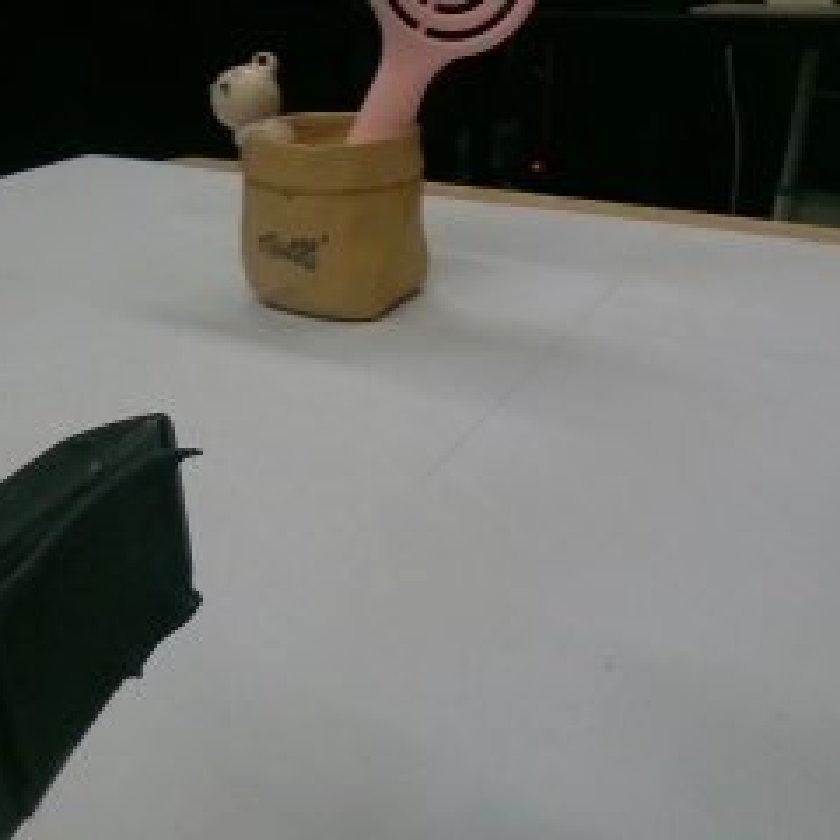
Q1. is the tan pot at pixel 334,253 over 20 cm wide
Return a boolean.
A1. False

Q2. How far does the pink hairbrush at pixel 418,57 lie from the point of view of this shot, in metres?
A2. 0.31 m.

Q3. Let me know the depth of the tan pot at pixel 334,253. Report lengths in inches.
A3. 12 in.

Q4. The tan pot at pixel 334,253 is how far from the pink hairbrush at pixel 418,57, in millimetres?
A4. 86 mm.

